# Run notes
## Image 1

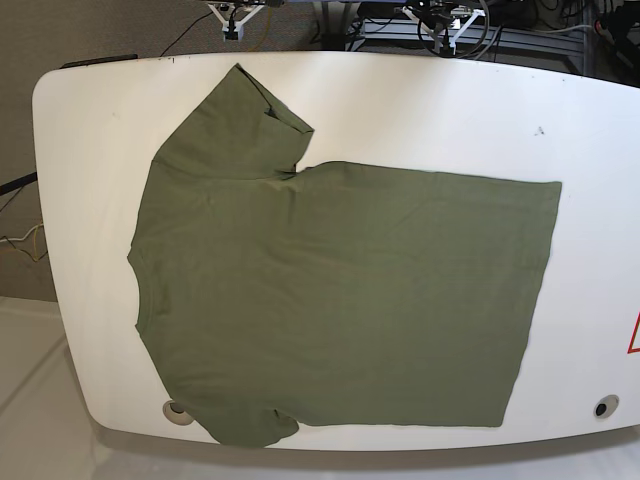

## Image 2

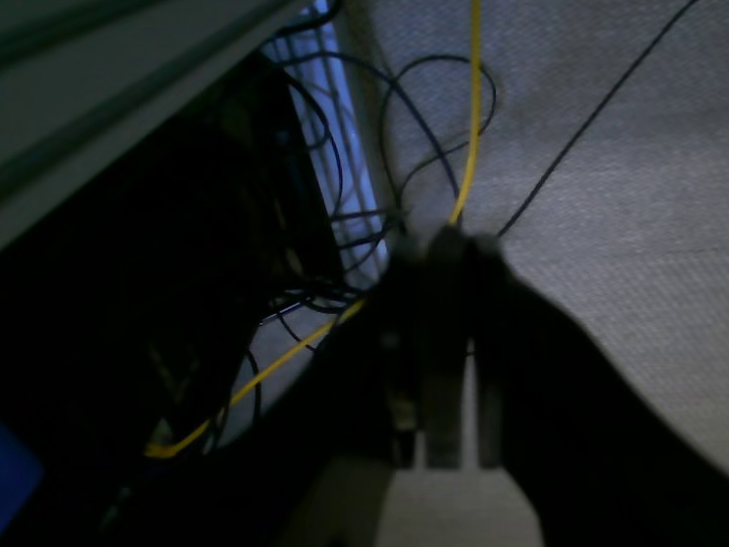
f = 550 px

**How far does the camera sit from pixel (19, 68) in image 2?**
8.4 inches.

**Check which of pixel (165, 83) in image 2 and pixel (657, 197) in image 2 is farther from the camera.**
Pixel (657, 197) in image 2.

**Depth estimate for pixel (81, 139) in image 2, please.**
9.0 inches.

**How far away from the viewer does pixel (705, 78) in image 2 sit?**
21.4 inches.

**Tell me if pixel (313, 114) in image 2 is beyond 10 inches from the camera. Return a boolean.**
True

